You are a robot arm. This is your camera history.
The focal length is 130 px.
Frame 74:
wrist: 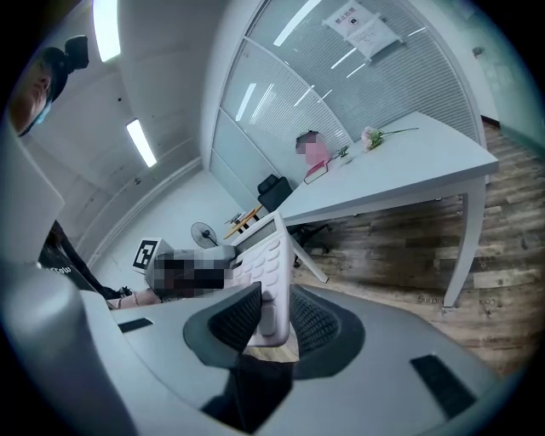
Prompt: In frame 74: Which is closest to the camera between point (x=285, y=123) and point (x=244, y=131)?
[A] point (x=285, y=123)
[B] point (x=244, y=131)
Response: A

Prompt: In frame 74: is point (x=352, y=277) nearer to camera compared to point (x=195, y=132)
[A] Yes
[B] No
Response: A

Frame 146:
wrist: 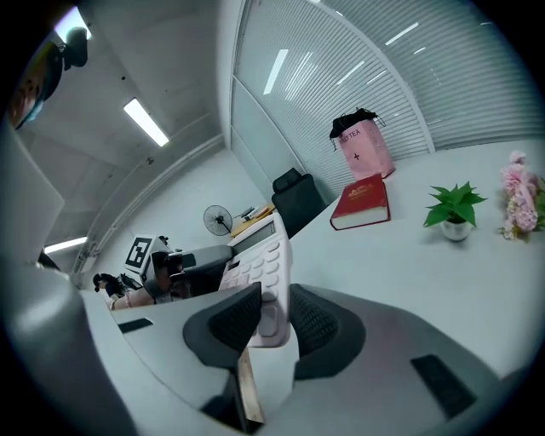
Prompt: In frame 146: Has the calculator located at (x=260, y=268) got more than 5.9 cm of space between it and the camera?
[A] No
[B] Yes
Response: B

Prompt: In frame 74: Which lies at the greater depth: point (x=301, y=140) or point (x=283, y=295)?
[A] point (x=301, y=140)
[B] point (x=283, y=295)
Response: A

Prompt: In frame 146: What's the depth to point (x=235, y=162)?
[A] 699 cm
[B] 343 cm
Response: B

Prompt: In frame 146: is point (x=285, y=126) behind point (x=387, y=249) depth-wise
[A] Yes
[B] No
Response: A

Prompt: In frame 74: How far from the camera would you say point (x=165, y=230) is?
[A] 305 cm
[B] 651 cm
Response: A

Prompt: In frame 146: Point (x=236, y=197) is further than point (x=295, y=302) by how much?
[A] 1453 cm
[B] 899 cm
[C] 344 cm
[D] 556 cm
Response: C

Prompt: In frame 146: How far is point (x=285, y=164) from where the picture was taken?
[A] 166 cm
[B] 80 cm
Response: A

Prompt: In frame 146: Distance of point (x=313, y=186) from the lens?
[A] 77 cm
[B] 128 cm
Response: B

